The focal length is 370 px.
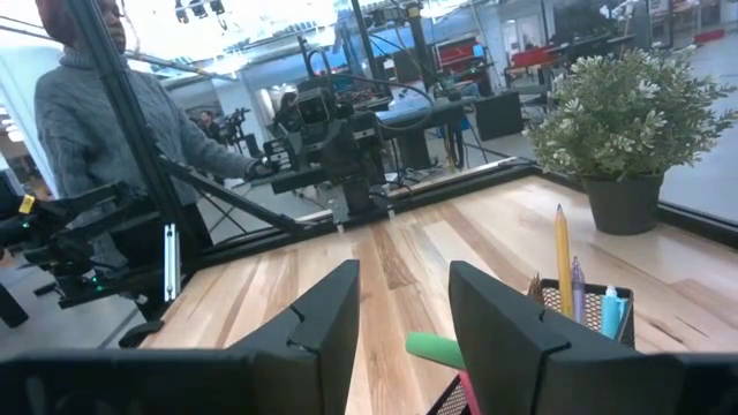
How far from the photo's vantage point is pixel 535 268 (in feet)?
1.49

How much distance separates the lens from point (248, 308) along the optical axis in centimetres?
55.1

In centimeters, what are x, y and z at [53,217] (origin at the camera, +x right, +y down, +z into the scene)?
(-55.5, 1.3, 64.7)

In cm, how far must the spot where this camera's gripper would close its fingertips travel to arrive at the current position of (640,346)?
30.5

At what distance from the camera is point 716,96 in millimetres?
373

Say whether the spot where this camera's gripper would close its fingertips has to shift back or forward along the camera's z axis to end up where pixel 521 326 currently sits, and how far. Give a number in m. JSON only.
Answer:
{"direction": "back", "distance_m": 0.042}

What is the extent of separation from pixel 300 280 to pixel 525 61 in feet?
12.99

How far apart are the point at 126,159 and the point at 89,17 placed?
0.34 m

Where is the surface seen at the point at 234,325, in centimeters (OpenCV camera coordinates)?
(-18.7, 16.1, 51.4)

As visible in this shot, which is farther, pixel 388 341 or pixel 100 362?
pixel 388 341

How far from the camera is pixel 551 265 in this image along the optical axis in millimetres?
449

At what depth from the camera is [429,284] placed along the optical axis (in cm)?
48.3

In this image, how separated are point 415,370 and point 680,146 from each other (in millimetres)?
342

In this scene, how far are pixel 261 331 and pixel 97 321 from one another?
3614mm

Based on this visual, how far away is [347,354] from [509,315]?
36 millimetres

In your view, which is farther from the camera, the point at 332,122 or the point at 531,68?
the point at 531,68

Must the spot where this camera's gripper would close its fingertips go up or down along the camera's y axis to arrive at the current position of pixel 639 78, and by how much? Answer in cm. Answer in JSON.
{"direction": "up", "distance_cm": 15.8}

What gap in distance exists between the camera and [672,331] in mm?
311

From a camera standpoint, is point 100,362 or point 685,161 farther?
point 685,161

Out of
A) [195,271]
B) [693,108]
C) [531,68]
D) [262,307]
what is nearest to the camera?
[693,108]

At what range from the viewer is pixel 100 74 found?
2.088 feet

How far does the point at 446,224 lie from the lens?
657mm

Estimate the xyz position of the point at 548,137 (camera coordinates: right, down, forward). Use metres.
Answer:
(0.225, -0.091, 0.469)

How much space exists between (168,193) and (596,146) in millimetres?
709

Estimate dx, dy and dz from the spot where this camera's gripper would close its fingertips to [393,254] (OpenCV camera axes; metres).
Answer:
(0.027, 0.053, 0.488)

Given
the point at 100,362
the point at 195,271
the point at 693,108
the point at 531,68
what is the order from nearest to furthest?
the point at 100,362, the point at 693,108, the point at 195,271, the point at 531,68

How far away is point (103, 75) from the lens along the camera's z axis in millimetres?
638
